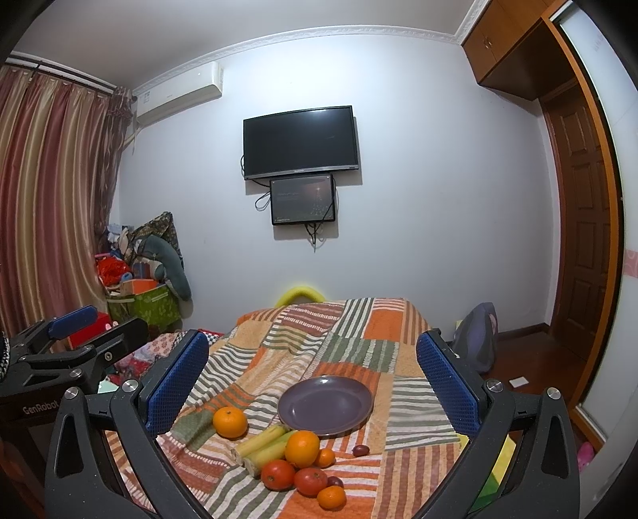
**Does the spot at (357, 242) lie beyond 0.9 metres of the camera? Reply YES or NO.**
YES.

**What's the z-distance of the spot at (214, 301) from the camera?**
About 1.71 metres.

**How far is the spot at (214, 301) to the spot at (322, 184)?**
About 1.12 metres.

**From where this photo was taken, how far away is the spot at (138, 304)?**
About 1.29 metres.

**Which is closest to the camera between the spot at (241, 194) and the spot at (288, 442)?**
The spot at (288, 442).

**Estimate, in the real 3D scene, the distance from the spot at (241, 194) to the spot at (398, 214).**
About 1.03 metres.

